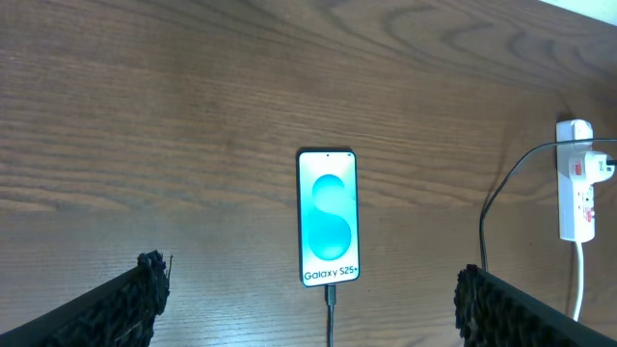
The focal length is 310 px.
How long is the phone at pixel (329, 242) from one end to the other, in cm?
16.0

